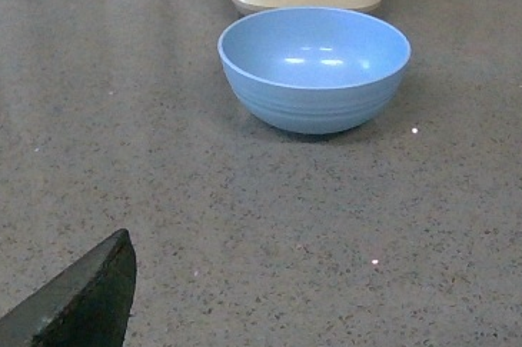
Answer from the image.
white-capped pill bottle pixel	not in the image
camera depth of the blue bowl at (312,66)	46.8 centimeters
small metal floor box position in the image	not in the image
